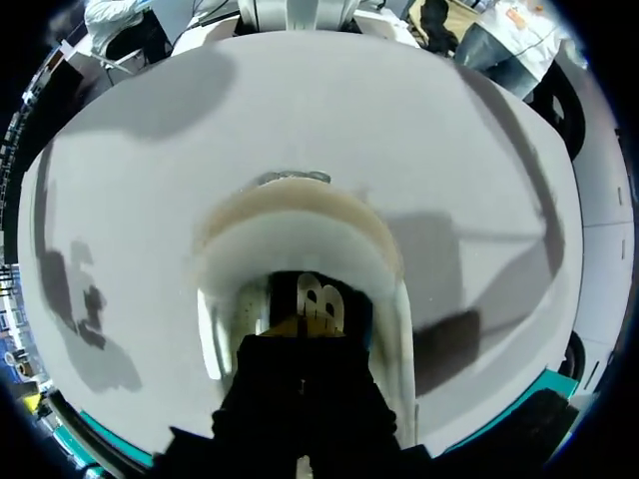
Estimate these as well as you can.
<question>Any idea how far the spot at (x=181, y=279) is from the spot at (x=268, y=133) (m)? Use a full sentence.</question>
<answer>The distance of the spot at (x=181, y=279) from the spot at (x=268, y=133) is about 0.135 meters.</answer>
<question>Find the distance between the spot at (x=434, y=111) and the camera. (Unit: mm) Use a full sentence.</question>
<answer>The distance from the camera to the spot at (x=434, y=111) is 164 millimeters.</answer>
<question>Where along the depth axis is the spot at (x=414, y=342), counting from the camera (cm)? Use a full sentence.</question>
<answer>Seen from the camera, the spot at (x=414, y=342) lies at a depth of 15.3 centimeters.</answer>
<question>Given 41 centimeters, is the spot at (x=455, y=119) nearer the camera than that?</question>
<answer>Yes.</answer>
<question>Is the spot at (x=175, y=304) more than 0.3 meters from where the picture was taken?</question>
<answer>No.</answer>
